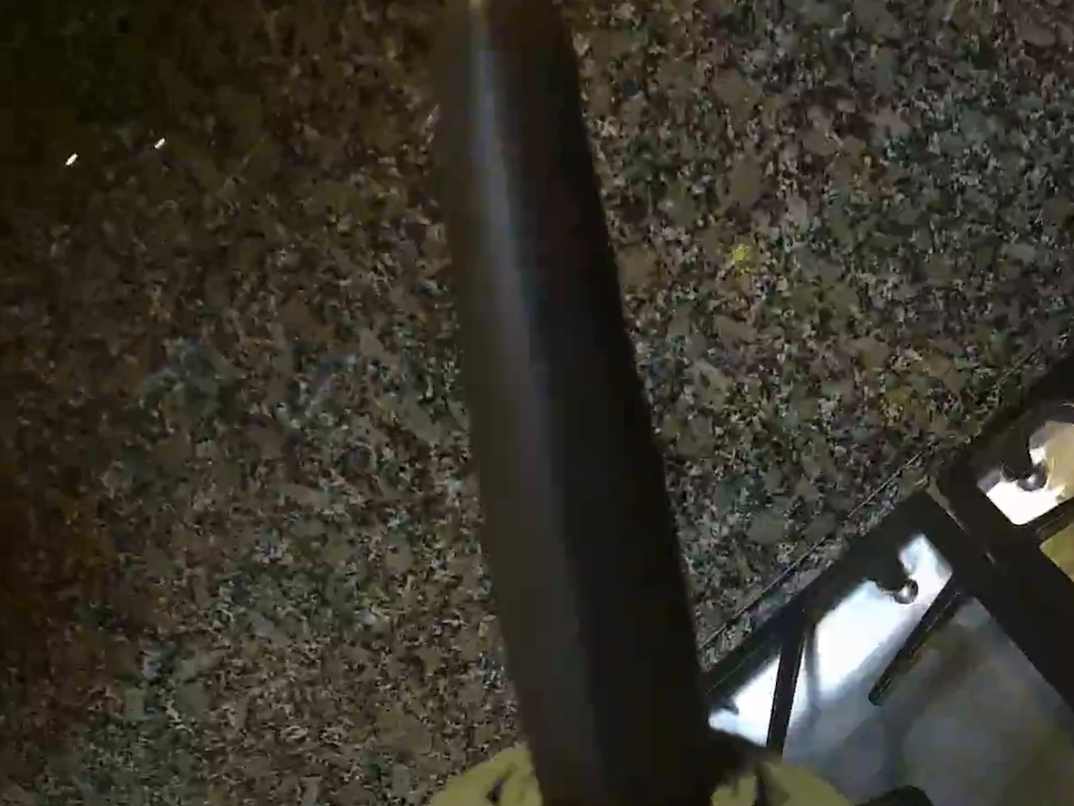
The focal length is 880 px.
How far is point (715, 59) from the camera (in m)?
0.40
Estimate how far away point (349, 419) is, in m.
0.44
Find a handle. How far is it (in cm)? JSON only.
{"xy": [591, 597], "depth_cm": 9.8}
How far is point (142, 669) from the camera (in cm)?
48.1
